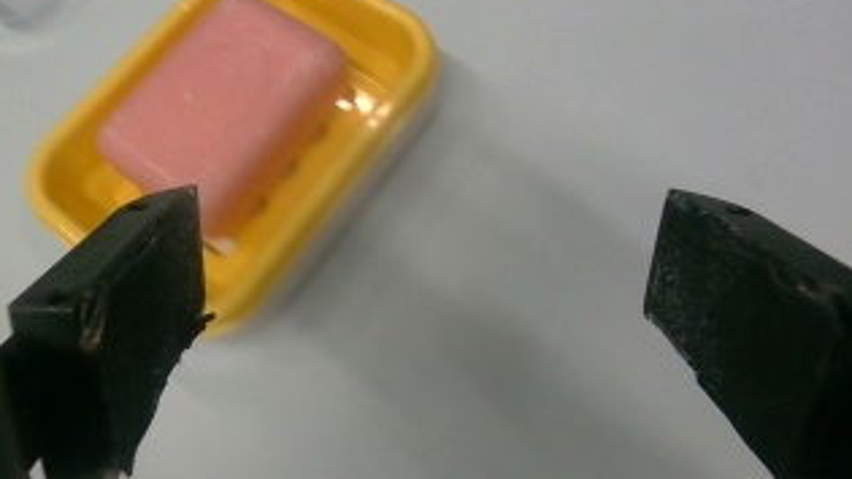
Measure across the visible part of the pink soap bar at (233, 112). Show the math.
True span ≈ 5.6 cm
Endpoints: (163, 57), (294, 159)
Apparent span = sqrt((294 - 163)^2 + (159 - 57)^2) = 166 px
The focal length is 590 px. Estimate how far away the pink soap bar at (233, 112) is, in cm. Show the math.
Distance = focal length * true span / apparent span = 590 * 5.6 / 166 = 19.9 cm
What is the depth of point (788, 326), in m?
0.069
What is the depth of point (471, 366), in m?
0.194
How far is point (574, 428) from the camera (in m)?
0.185
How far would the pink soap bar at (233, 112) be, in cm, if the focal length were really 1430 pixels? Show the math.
Distance = focal length * true span / apparent span = 1430 * 5.6 / 166 = 48.2 cm
